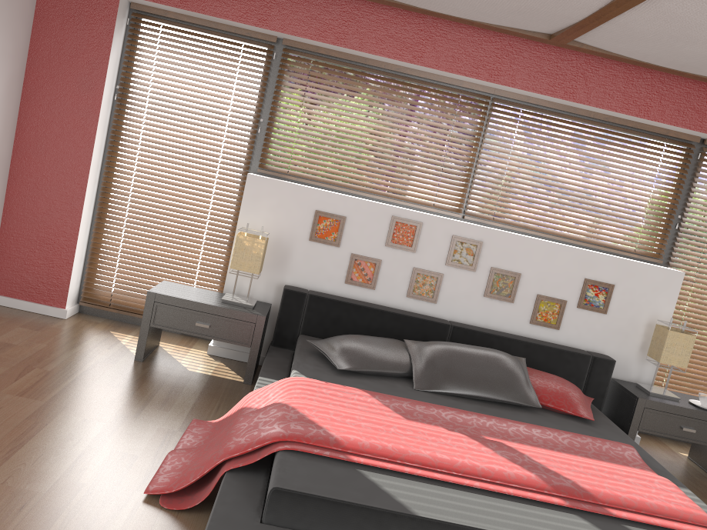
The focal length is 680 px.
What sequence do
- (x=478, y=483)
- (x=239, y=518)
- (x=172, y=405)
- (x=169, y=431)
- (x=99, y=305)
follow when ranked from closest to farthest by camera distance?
(x=239, y=518), (x=478, y=483), (x=169, y=431), (x=172, y=405), (x=99, y=305)

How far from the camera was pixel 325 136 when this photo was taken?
456cm

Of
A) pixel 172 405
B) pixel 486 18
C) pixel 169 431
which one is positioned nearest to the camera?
pixel 169 431

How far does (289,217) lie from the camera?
434 centimetres

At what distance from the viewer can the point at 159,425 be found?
3.18m

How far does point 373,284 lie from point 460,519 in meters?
2.29

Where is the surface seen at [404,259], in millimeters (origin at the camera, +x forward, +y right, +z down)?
(4402, 329, -35)

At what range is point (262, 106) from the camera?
4.54 m

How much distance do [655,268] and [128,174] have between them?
3.52 metres

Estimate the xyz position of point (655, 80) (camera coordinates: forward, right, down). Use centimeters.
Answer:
(440, 193, -118)

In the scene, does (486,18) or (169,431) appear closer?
(169,431)

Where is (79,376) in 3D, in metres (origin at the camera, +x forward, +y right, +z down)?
(3.54, -1.43, 0.58)

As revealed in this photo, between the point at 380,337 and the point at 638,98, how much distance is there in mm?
2286

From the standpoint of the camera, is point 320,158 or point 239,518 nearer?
point 239,518

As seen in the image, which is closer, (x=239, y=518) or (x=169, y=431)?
(x=239, y=518)

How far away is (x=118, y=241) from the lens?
459 cm

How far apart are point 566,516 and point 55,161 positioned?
3.63m

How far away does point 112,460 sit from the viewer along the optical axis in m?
2.74

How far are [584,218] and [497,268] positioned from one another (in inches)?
30.4

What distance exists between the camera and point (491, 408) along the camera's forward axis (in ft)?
11.8

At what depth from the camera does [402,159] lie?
15.1ft

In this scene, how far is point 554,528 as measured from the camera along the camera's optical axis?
234 centimetres

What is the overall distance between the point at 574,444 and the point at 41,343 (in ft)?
9.63
